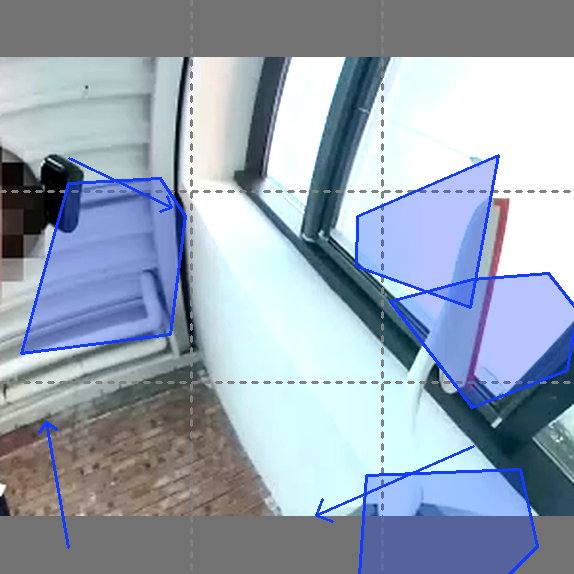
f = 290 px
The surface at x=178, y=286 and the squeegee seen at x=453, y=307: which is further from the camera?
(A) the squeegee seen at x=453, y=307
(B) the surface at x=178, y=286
(B)
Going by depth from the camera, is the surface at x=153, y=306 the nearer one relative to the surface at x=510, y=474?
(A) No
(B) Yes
(A)
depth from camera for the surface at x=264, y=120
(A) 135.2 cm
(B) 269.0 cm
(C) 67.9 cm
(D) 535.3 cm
(A)
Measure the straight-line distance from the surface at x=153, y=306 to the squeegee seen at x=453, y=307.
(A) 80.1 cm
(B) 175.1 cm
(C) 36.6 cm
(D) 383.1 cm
(B)
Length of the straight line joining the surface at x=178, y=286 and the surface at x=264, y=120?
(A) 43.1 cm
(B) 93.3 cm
(B)
